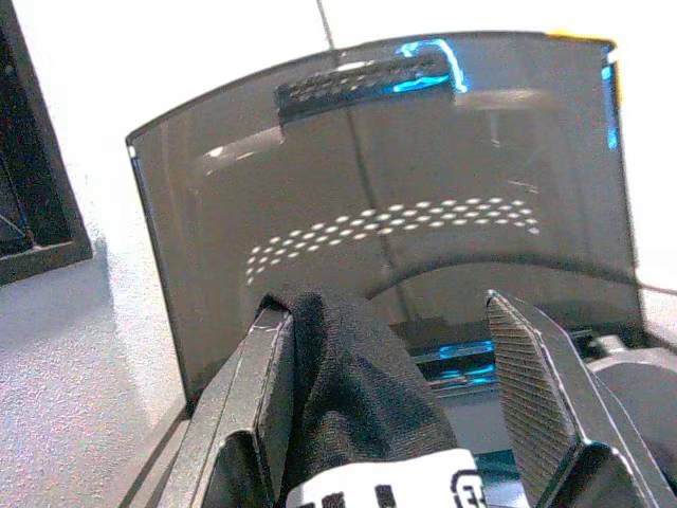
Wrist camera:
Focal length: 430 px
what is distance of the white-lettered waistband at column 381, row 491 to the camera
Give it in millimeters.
78 mm
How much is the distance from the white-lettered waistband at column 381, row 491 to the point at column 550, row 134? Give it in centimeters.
35.3 cm
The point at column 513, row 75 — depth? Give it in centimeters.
34.9 cm
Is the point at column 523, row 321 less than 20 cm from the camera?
yes
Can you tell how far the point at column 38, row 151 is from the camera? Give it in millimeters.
466 mm
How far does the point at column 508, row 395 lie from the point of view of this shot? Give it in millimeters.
94 mm
